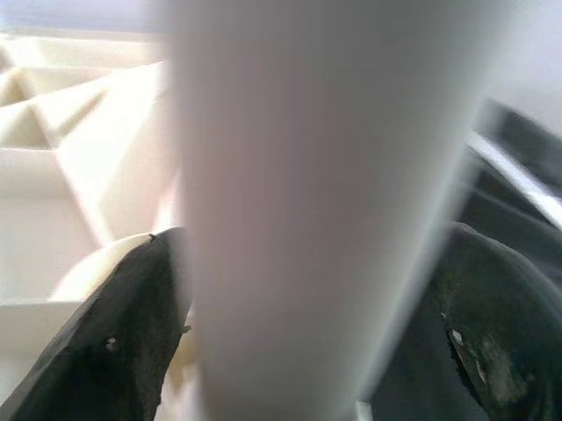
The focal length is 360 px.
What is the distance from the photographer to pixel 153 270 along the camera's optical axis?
74 mm

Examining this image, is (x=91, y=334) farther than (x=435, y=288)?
No

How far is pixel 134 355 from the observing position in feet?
0.213

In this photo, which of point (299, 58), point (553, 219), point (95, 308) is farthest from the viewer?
point (553, 219)

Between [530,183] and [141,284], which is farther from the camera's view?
[530,183]

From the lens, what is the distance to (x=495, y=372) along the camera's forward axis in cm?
6.7

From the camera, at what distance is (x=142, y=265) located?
0.074 metres

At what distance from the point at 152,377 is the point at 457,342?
0.065m

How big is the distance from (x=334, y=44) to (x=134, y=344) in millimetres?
60

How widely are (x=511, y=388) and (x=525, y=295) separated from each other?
1.7 cm

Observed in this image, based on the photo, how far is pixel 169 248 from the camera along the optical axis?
3.12 inches

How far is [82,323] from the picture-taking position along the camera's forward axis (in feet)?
0.198

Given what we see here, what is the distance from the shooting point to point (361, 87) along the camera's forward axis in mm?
43

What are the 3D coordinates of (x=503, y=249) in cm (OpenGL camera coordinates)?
(4.6, -0.9, -7.3)

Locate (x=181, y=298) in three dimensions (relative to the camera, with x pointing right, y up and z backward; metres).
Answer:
(-0.023, -0.021, -0.080)

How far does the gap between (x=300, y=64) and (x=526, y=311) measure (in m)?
0.059

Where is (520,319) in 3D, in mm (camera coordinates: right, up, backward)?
(44, -21, -64)

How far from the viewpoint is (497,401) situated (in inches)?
2.59

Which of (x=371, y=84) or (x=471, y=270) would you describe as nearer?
(x=371, y=84)

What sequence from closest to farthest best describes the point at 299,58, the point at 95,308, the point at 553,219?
the point at 299,58 < the point at 95,308 < the point at 553,219

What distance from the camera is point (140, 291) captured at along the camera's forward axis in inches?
2.69
